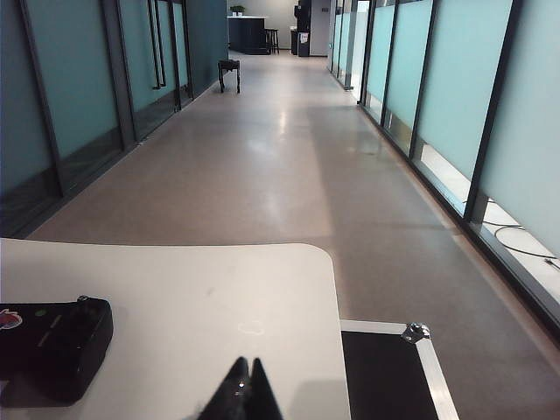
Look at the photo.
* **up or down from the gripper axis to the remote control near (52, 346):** down
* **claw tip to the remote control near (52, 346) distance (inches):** 14.0
